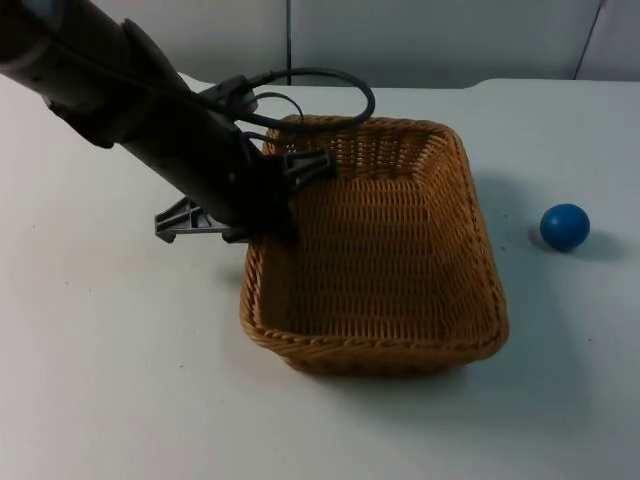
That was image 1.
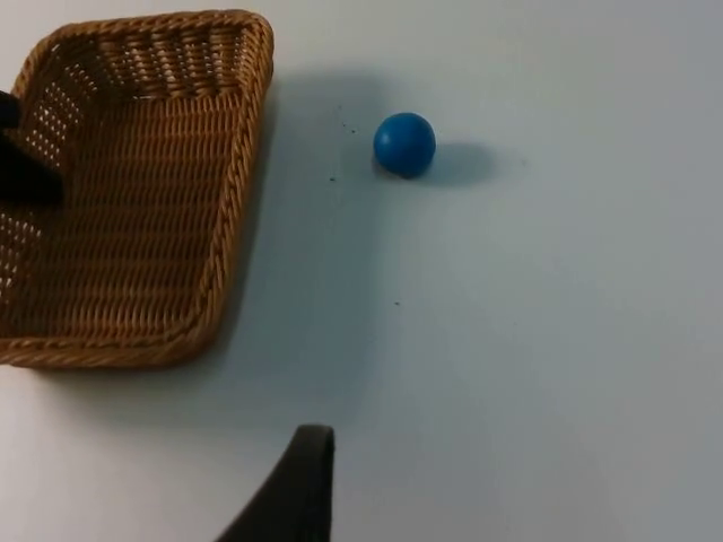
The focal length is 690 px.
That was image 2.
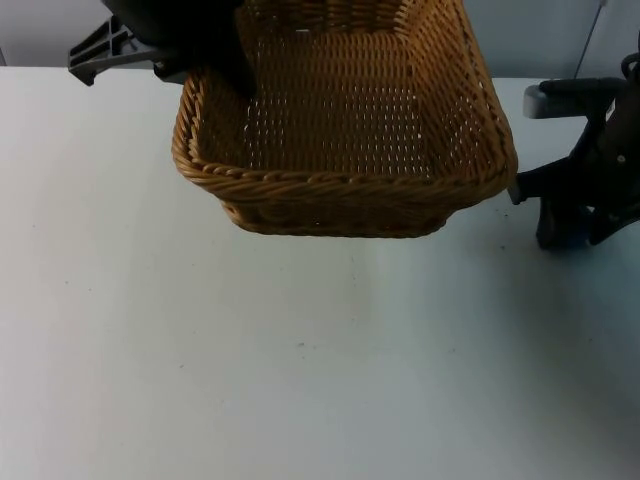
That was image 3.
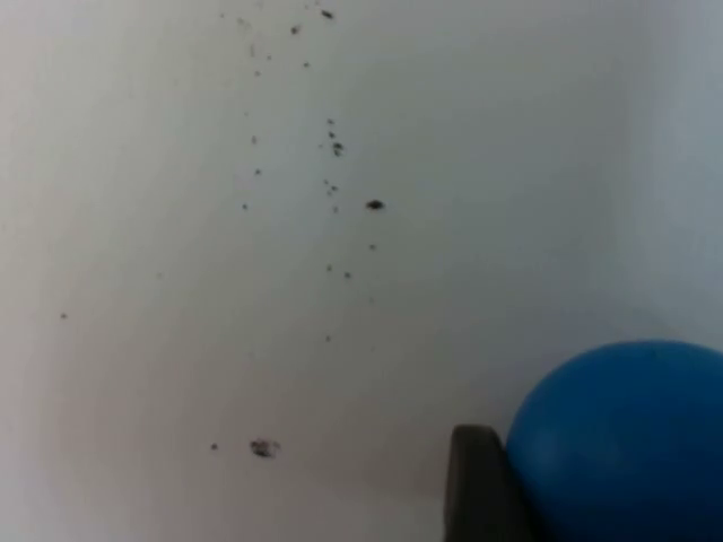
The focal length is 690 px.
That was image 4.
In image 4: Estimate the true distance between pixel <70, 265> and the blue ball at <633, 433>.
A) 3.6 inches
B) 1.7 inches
A

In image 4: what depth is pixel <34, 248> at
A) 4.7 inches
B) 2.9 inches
A

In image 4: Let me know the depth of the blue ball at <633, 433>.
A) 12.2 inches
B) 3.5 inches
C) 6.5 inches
B

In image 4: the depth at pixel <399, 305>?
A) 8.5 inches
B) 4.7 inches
B

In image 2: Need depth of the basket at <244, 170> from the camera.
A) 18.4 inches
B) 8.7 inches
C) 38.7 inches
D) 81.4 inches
A

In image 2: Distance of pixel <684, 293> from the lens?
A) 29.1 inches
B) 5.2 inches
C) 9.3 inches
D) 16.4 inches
D

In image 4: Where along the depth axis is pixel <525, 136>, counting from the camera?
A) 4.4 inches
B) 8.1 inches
A

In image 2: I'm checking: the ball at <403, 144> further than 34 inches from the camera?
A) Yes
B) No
B

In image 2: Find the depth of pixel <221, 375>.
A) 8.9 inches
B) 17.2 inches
B

